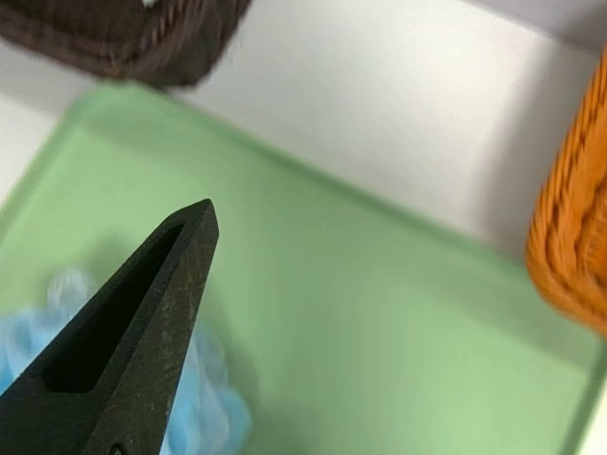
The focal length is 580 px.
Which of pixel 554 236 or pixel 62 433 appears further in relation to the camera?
pixel 554 236

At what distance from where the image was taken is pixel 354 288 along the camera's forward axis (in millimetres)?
360

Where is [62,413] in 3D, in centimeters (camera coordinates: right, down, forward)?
(-2.8, 2.2, 7.2)

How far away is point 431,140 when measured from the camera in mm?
385

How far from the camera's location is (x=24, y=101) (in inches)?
16.77

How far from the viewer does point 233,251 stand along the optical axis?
0.376 meters

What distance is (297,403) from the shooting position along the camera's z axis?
0.346 m

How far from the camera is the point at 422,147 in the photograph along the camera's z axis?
385 mm

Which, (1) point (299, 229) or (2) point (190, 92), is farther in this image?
(2) point (190, 92)

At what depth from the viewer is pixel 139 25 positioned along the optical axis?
1.381ft

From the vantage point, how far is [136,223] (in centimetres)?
38.9

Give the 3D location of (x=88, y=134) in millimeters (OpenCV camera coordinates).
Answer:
(-142, -62, 410)

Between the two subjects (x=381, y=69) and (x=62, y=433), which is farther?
(x=381, y=69)

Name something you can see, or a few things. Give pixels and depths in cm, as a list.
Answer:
- tray (379,364): 34.5 cm

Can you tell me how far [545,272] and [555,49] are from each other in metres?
0.202

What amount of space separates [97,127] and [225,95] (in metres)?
0.087

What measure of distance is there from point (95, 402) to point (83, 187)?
0.351 m

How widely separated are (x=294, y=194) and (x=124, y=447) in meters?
0.307
